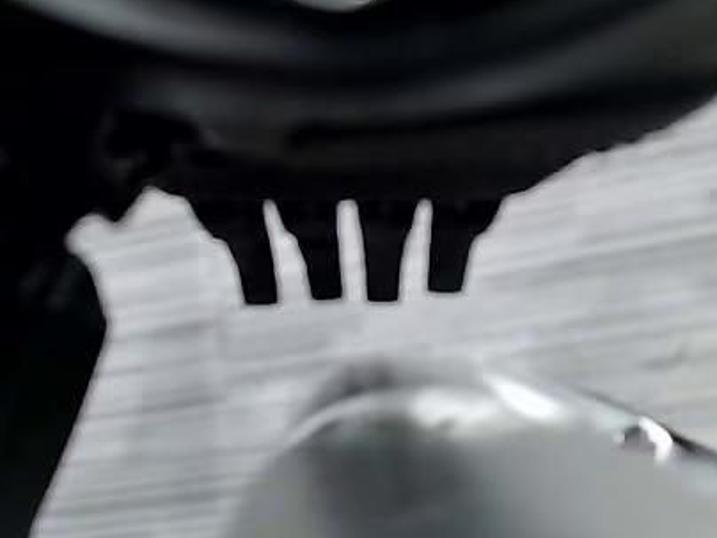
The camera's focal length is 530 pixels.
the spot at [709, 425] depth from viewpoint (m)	0.530
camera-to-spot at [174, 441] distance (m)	0.746
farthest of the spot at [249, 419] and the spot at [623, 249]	spot at [249, 419]
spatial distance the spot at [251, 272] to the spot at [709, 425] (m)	0.574
